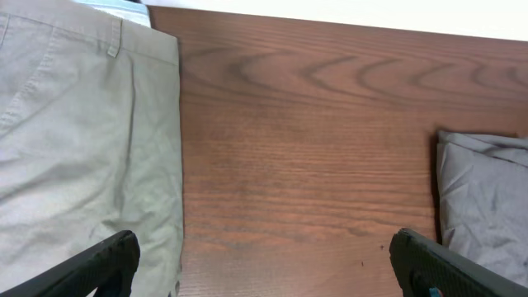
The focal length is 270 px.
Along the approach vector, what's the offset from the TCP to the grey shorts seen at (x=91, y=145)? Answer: 19.5 centimetres
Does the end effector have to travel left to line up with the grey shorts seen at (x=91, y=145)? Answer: yes
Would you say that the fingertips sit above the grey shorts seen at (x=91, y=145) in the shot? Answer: no
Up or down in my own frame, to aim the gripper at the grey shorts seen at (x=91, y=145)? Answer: down
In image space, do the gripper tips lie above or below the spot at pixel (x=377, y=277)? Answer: above
